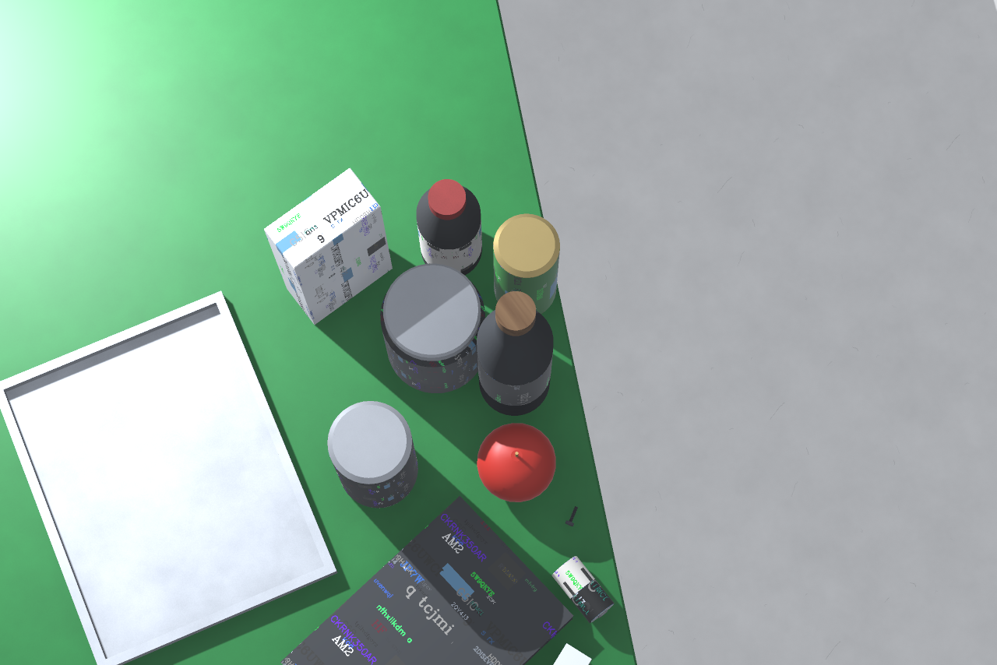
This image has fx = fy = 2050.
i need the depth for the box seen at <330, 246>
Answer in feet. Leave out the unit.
5.2
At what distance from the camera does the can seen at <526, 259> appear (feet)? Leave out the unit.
5.3
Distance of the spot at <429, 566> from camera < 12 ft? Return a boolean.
True
